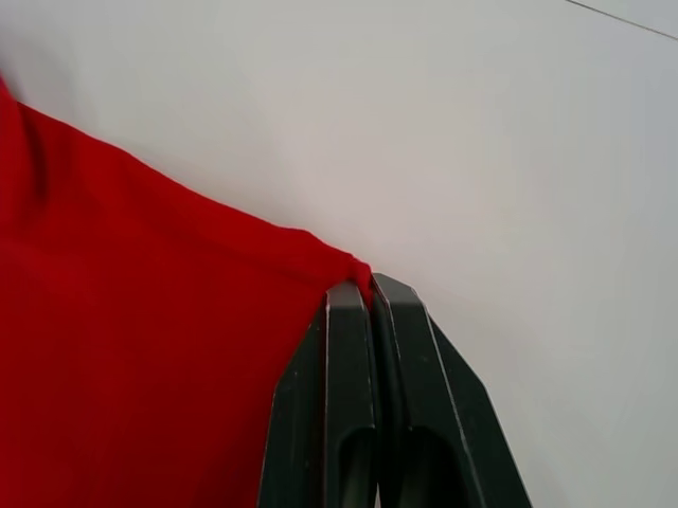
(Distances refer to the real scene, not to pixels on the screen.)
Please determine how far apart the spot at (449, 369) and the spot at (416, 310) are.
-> 0.012 m.
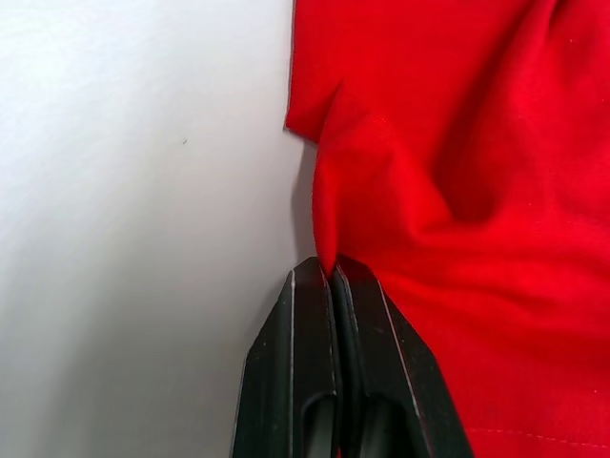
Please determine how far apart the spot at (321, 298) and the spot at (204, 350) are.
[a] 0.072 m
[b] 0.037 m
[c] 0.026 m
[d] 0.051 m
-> [b] 0.037 m
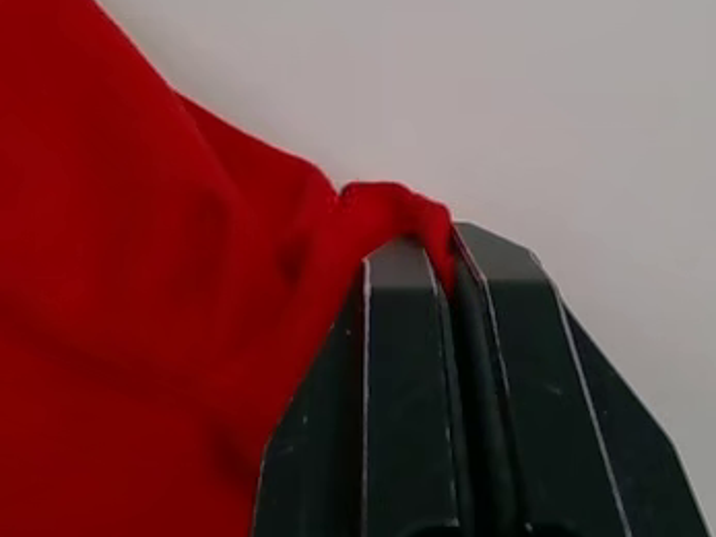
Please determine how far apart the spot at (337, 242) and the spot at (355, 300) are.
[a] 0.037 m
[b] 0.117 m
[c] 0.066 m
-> [a] 0.037 m
